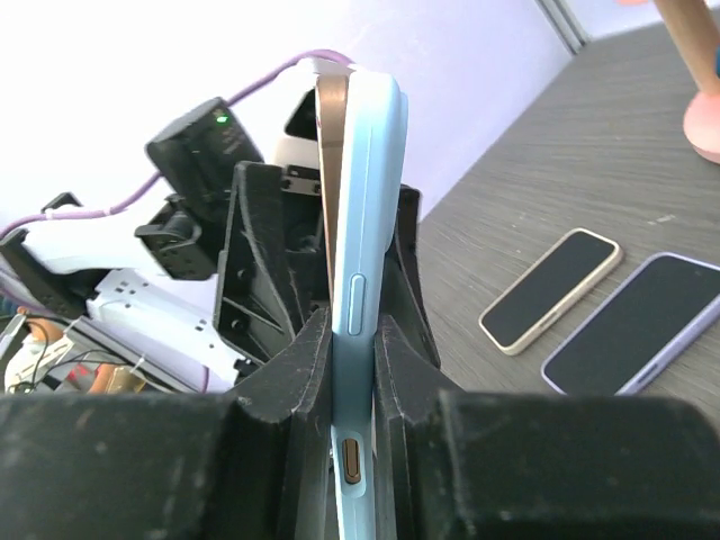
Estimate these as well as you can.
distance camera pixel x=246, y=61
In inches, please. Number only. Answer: 28.4
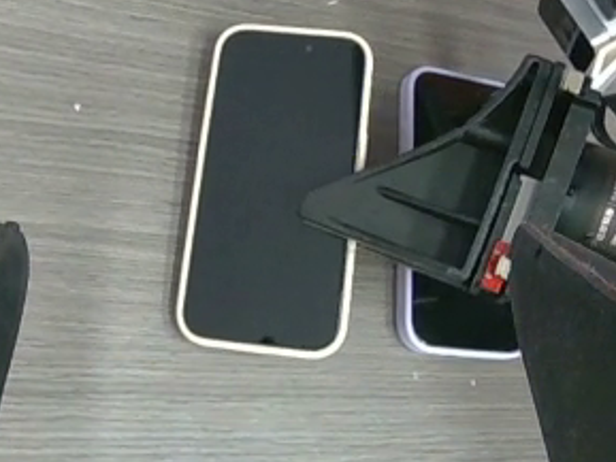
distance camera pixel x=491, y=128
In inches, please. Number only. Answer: 13.8
